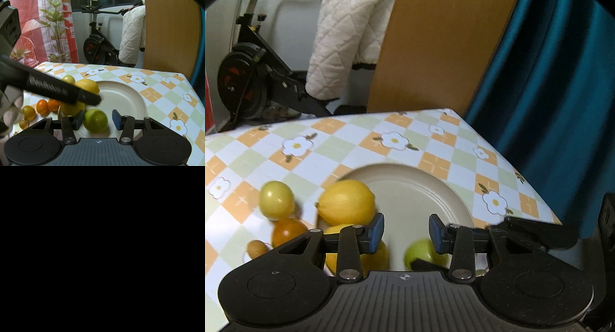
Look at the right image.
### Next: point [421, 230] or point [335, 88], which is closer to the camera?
point [421, 230]

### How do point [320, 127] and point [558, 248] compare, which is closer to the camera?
point [558, 248]

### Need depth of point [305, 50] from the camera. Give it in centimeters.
87.8 centimeters

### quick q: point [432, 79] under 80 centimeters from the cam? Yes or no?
yes

